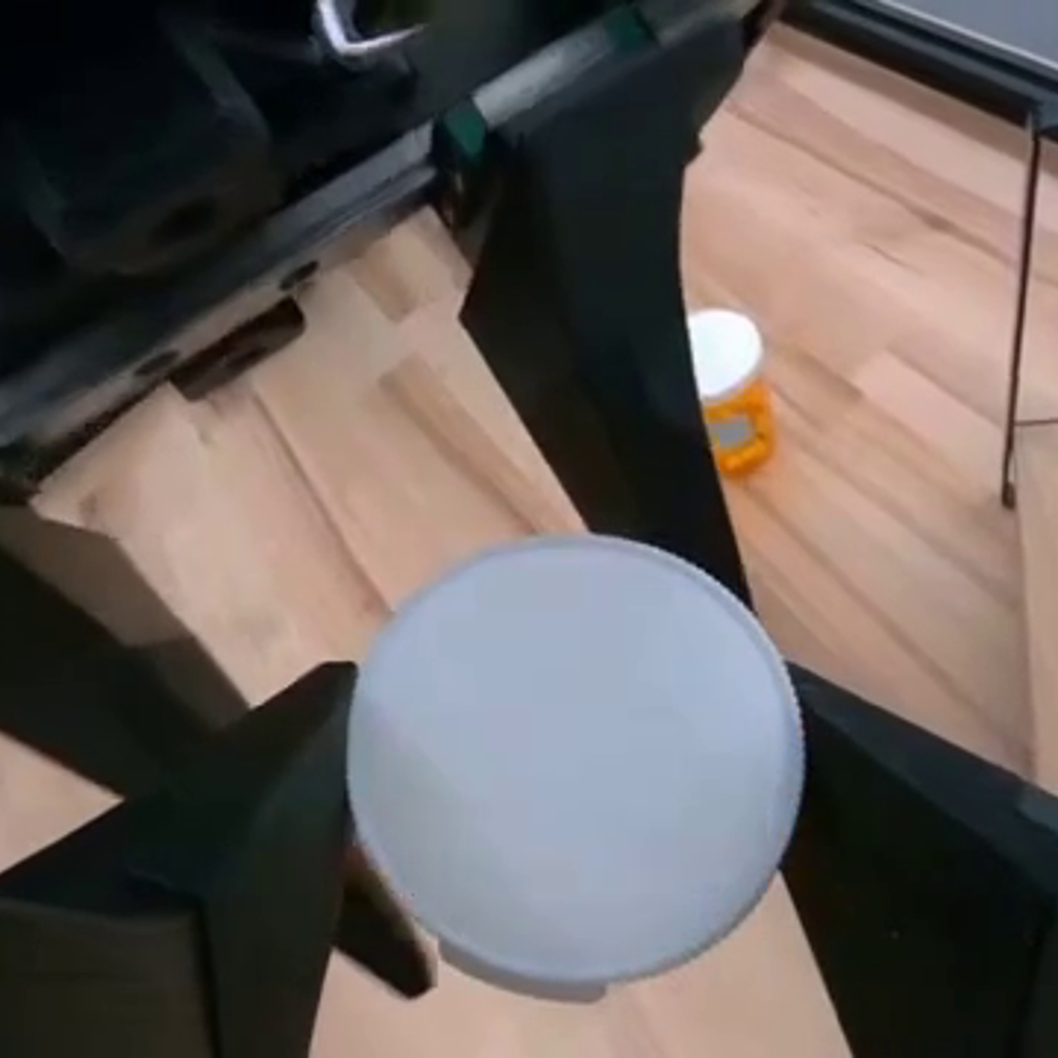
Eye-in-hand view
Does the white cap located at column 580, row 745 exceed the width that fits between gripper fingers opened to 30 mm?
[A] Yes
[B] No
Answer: A
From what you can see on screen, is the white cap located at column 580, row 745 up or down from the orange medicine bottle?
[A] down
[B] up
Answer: A
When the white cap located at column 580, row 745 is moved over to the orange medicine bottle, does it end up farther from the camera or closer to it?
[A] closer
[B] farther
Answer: B
